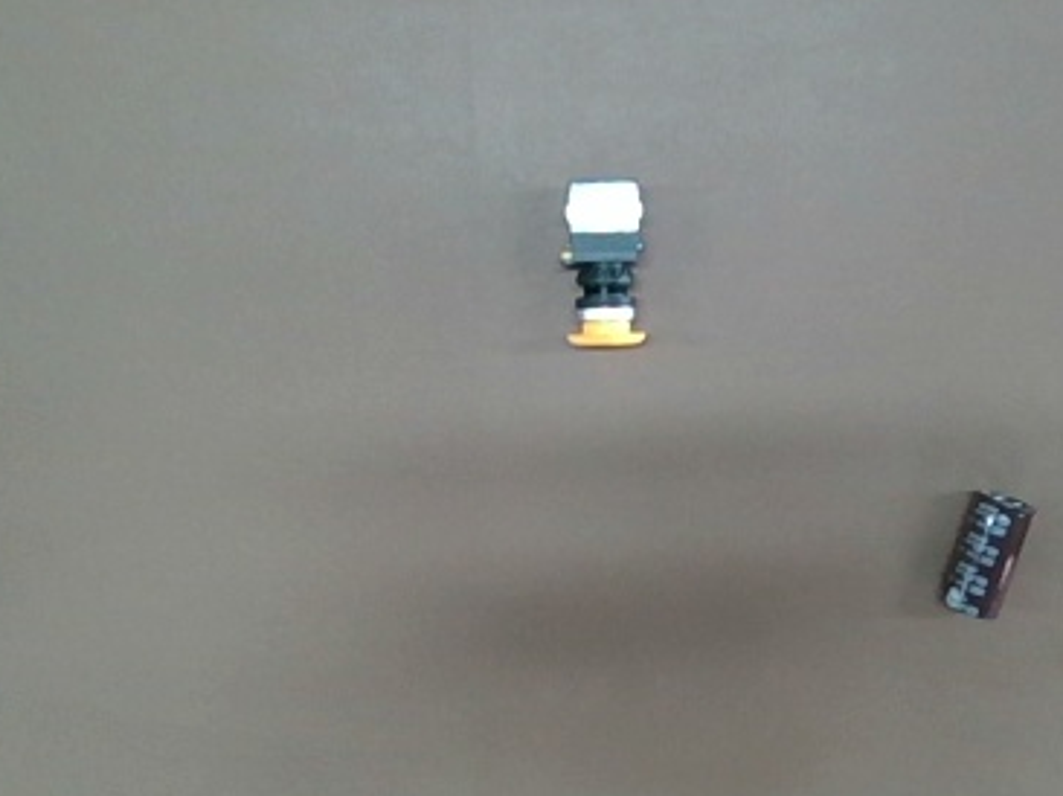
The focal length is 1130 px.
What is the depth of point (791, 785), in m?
0.62
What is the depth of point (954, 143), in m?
0.56
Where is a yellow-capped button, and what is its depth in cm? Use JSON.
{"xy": [605, 262], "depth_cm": 54.5}
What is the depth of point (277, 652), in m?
0.61
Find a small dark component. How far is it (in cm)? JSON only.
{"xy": [986, 550], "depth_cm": 57.3}
